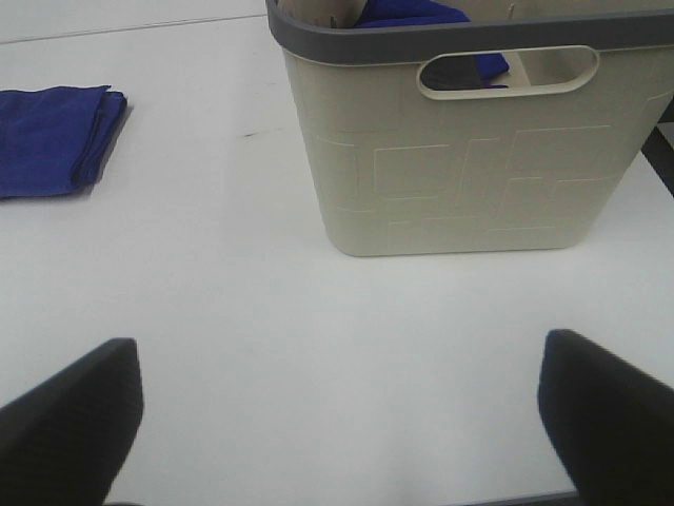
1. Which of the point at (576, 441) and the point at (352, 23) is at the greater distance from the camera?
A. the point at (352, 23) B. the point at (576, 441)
A. the point at (352, 23)
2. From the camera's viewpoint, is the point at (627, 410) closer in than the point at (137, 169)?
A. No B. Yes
B. Yes
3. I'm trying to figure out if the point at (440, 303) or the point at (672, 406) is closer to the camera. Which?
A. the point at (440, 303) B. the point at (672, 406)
B. the point at (672, 406)
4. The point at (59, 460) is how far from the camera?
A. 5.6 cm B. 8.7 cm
B. 8.7 cm
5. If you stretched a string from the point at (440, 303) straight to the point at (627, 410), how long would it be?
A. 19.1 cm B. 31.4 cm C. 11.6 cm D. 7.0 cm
B. 31.4 cm
